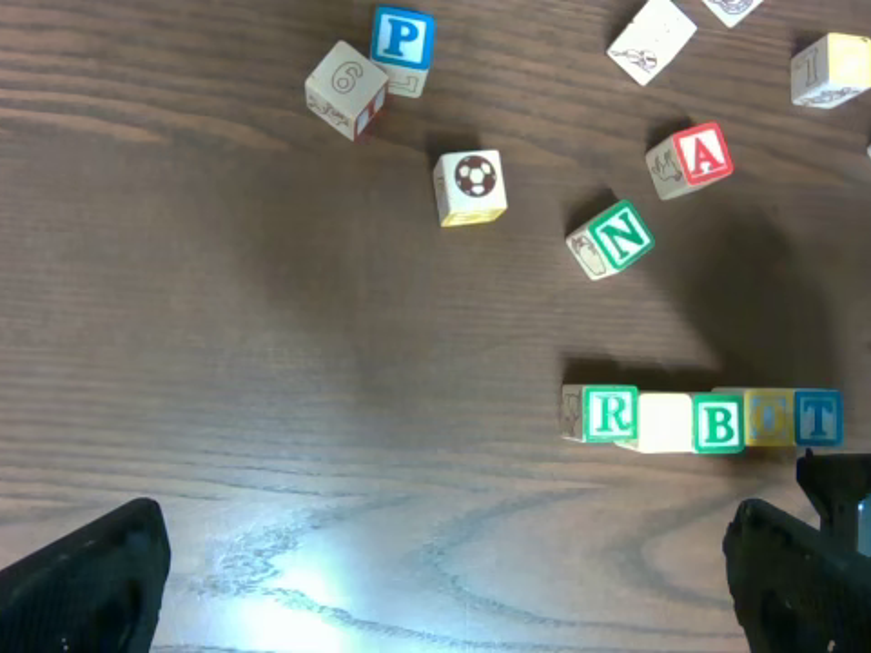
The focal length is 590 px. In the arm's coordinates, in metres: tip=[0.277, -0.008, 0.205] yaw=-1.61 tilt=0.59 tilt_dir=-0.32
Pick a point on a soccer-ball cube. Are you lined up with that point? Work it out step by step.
Soccer-ball cube: pixel (470, 185)
Spot straight below the gripper: (361, 435)
Error right in the picture ~ 0.048 m
Error up in the picture ~ 0.126 m
Picture right, in the arm's axes = (cos(yaw), sin(yaw)) = (cos(-1.61), sin(-1.61)) = (-0.039, -0.999)
Picture up, in the arm's axes = (-sin(yaw), cos(yaw)) = (0.999, -0.039)
Move = error right * picture right + error up * picture up = 0.048 * (-0.039, -0.999) + 0.126 * (0.999, -0.039) = (0.124, -0.053) m
Target = tip + move = (0.277, -0.008) + (0.124, -0.053) = (0.401, -0.061) m
Distance to move = sqrt(0.124**2 + (-0.053)**2) = 0.135 m
Lined up (within 0.02 m)? 0.135 >= 0.02, so no
